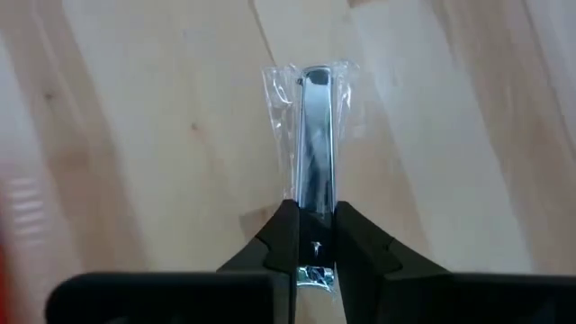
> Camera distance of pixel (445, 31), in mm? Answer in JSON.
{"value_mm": 143}
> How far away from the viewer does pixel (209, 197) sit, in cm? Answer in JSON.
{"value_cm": 15.2}
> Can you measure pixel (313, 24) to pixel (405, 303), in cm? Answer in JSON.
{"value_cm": 13.6}
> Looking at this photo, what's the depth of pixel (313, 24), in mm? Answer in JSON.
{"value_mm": 147}
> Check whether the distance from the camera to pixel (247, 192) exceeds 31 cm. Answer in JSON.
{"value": false}
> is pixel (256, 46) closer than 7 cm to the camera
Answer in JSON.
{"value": false}
